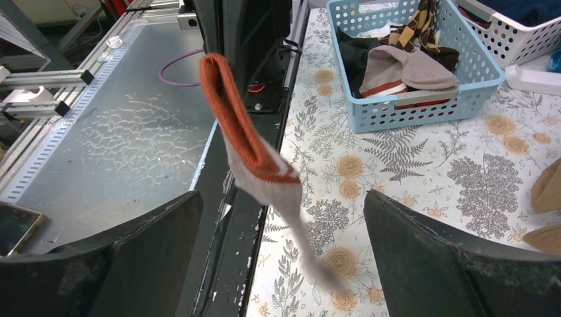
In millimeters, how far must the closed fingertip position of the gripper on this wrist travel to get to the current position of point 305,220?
264

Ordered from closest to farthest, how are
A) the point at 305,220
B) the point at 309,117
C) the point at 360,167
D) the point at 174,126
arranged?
the point at 305,220 → the point at 360,167 → the point at 309,117 → the point at 174,126

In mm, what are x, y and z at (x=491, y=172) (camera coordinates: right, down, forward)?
(291, 14, 396)

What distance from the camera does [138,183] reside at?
19.35 inches

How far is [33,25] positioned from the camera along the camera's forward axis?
171.1 centimetres

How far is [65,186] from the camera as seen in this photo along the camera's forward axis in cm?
51.9

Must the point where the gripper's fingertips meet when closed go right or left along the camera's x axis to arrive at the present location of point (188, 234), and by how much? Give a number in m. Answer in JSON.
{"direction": "left", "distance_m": 0.043}

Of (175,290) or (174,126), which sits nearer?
(175,290)

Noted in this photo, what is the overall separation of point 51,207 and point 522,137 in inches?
30.46

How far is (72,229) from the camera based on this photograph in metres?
0.462

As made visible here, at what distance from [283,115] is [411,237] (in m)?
0.450

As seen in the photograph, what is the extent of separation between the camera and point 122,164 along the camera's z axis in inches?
20.63

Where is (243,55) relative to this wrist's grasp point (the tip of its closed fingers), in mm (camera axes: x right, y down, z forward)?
(-20, -75, 2)

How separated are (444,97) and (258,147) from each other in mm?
364

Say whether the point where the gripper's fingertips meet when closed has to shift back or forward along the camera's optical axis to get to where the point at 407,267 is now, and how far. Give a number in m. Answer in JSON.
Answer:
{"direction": "back", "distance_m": 0.052}

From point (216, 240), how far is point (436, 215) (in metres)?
0.302

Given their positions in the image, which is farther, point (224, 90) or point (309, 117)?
point (309, 117)

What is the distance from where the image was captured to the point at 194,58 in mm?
676

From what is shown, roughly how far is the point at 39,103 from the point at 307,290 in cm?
72.1

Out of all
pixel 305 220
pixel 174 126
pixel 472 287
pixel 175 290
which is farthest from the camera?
pixel 174 126

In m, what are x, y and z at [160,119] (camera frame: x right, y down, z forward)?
(-0.247, -0.086, 0.574)

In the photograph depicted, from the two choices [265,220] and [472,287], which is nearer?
[472,287]

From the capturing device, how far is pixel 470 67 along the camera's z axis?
44.6 centimetres

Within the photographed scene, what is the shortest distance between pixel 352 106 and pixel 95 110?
1.843ft

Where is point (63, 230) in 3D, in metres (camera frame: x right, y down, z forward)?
(-0.360, 0.113, 0.464)

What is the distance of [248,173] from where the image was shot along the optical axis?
12.4cm

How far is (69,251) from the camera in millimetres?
74
